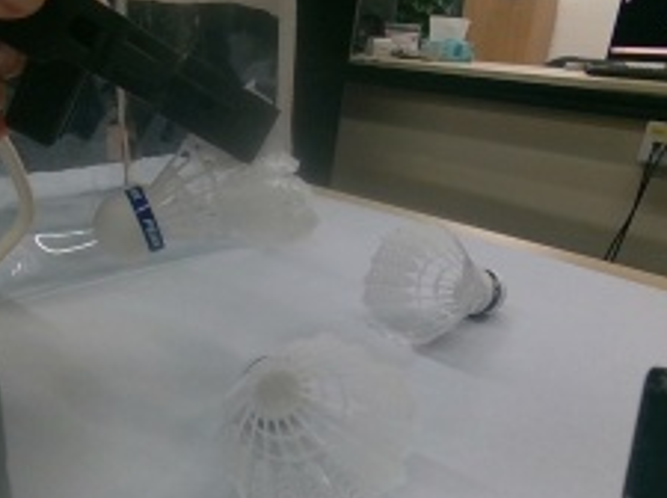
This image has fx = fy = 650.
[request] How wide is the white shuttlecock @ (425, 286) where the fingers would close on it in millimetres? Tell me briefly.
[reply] 56 mm, roughly.
